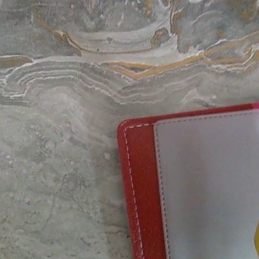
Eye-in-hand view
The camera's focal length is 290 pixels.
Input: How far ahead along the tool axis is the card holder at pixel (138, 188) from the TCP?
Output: roughly 2.5 centimetres
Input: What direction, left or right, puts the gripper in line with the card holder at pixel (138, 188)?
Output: right
